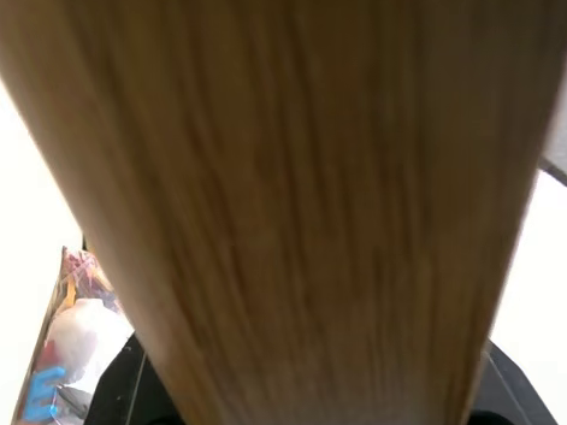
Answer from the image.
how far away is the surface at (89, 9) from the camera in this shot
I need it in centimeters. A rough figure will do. 3 cm
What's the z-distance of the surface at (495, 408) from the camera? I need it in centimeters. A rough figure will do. 6 cm
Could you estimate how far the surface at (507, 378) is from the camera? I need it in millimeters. 68 mm
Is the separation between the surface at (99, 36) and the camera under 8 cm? yes
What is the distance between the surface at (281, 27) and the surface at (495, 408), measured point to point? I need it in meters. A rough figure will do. 0.05 m
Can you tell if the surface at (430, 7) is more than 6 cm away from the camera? no
